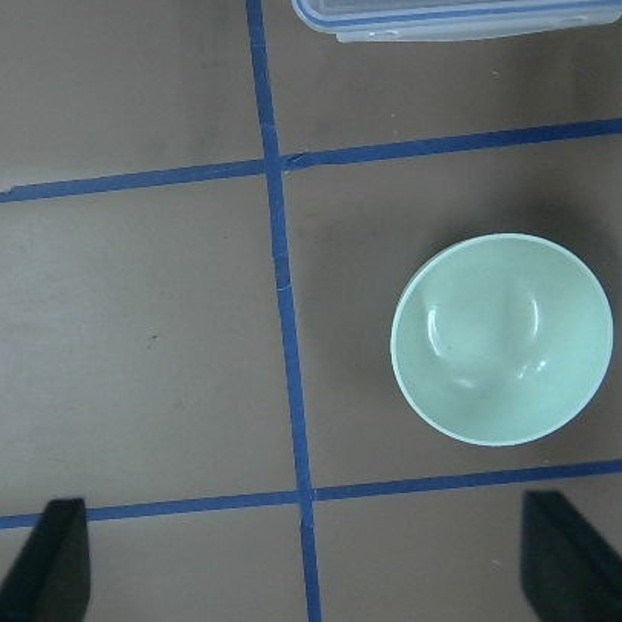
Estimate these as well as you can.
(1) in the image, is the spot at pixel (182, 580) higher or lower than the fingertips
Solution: lower
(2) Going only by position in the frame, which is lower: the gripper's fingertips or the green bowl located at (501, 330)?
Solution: the gripper's fingertips
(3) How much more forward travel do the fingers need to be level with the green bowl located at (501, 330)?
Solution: approximately 32.1 cm
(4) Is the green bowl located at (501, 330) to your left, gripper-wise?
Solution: no
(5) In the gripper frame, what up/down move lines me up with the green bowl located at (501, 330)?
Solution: 3.0 cm down
